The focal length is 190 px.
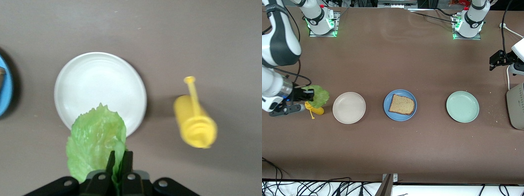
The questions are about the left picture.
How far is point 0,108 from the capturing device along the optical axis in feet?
1.53

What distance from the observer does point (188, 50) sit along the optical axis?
38.4cm

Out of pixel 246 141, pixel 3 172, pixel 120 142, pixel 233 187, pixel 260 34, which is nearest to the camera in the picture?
pixel 120 142

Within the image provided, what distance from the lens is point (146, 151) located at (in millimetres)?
450

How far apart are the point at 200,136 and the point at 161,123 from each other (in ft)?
0.55

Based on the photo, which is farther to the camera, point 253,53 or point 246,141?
point 246,141

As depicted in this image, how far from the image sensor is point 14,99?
473 mm

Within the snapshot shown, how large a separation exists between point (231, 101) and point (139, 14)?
25.9cm

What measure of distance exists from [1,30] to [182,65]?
1.347 feet

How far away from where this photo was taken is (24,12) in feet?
1.37

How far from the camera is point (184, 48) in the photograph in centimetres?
38.4

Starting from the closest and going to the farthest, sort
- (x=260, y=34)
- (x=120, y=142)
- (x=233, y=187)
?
(x=120, y=142), (x=260, y=34), (x=233, y=187)

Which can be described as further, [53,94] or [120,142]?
[53,94]

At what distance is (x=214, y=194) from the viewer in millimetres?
447

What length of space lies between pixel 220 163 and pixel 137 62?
0.29 metres

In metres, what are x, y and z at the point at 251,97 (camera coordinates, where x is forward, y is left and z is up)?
(0.384, -0.245, 0.001)

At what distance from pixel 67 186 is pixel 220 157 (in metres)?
0.40

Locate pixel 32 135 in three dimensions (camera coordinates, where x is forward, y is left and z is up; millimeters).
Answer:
(488, 245, -93)

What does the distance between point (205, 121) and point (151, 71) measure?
17.3cm

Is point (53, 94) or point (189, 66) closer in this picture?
point (189, 66)

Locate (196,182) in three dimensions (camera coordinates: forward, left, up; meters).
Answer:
(0.447, -0.152, -0.195)

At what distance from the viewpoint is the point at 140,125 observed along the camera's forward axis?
1.436 ft

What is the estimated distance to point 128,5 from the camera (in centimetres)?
38.2
